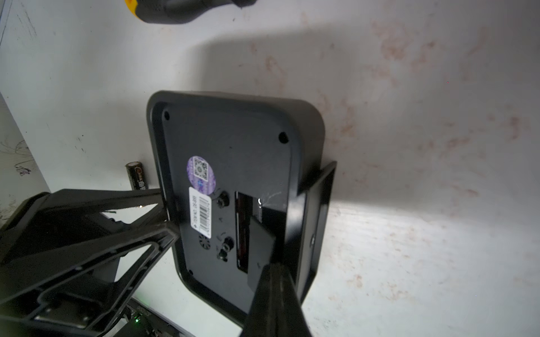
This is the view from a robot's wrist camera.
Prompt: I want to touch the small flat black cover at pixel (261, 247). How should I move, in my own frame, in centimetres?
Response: To touch the small flat black cover at pixel (261, 247), the robot must shift its gripper 0.6 centimetres to the left, 1.1 centimetres up and 0.6 centimetres forward.

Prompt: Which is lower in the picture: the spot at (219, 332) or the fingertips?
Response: In the picture, the spot at (219, 332) appears lower than the fingertips.

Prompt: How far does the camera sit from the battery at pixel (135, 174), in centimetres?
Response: The battery at pixel (135, 174) lies at roughly 20.3 centimetres from the camera.

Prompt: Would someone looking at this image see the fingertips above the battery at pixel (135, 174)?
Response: No.

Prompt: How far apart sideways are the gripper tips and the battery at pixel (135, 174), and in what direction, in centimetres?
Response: The lateral move that lines the hand up with the battery at pixel (135, 174) is 14.8 centimetres to the left.

